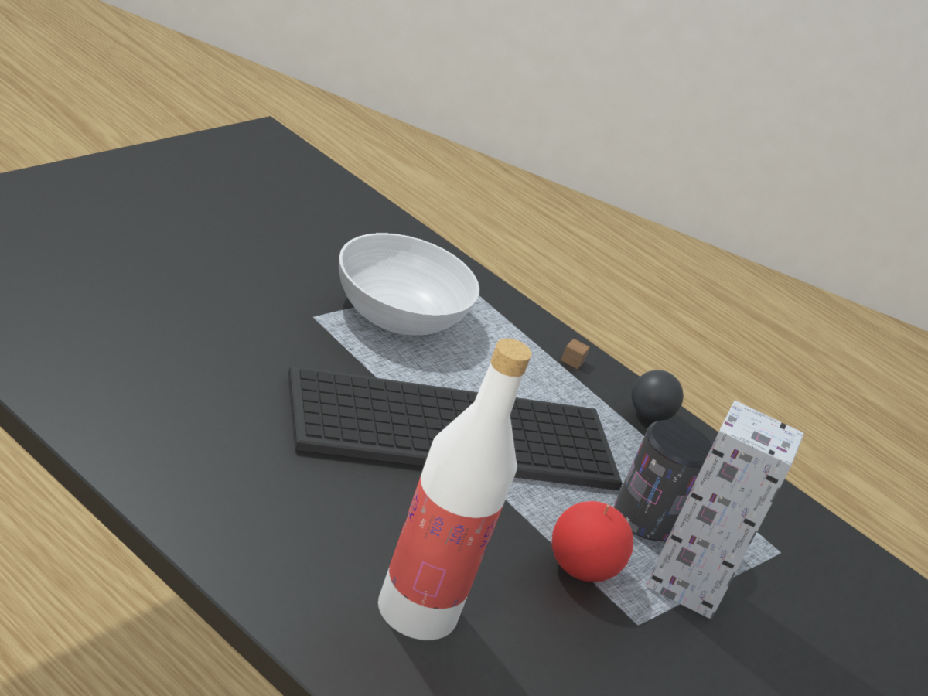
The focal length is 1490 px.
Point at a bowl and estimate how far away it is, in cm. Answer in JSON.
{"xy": [406, 283], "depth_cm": 181.8}
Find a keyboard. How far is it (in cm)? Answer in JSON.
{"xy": [427, 410], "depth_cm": 160.8}
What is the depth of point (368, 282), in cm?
179.6
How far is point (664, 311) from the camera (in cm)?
381.9
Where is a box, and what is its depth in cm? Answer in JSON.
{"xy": [725, 509], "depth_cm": 142.2}
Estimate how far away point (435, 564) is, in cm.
129.8
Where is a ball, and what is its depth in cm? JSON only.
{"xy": [657, 395], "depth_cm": 170.9}
